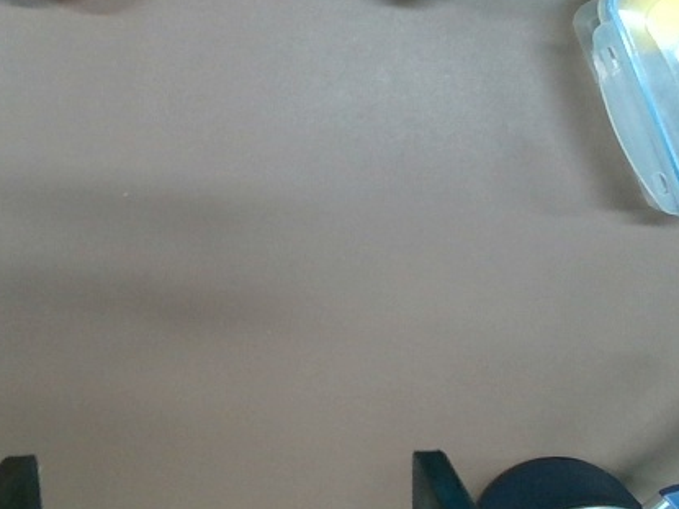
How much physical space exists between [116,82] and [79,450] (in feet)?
1.131

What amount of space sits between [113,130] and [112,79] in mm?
43

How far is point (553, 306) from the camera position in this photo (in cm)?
58.4

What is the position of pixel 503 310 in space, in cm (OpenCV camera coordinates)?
(14.3, 4.9, 58.2)

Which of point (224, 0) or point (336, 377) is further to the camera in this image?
point (336, 377)

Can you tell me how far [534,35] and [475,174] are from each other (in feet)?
0.404

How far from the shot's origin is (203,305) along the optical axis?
0.562m

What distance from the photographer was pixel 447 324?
0.581m

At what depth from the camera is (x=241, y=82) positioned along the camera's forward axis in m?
0.525

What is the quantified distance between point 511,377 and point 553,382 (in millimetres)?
39

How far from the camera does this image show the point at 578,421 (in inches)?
23.96

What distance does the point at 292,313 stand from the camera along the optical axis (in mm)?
569

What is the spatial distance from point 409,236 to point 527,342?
14.5 cm

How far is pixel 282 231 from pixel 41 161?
220 mm

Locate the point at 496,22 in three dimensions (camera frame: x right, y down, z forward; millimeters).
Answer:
(129, -192, 531)

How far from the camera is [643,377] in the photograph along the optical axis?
0.604m

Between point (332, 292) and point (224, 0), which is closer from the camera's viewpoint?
point (224, 0)

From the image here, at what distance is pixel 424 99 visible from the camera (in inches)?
21.23

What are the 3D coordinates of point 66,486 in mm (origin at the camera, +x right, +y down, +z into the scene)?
(-263, 224, 590)

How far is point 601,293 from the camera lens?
58.5cm

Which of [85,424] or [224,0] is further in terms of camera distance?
[85,424]
